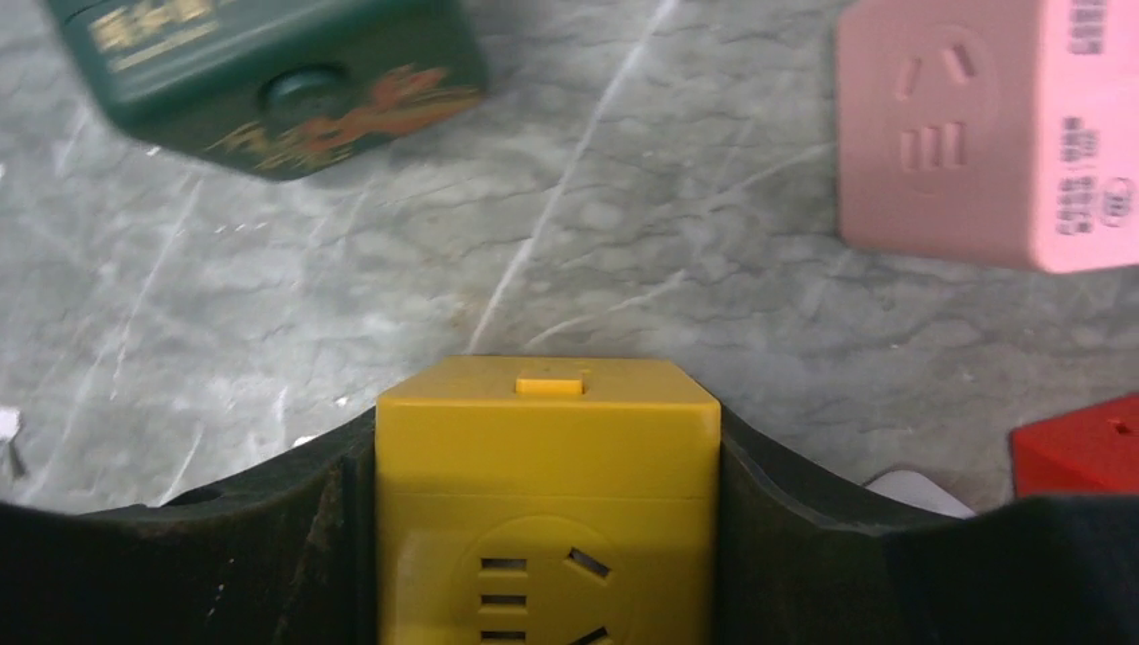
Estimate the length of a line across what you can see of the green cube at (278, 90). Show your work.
Real size: about 6.8 cm
Opposite edges: (89, 90), (488, 90)
Size in the image = 488 - 89 = 399 px
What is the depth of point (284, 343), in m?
0.150
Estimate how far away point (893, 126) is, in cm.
12.4
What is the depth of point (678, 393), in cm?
10.2
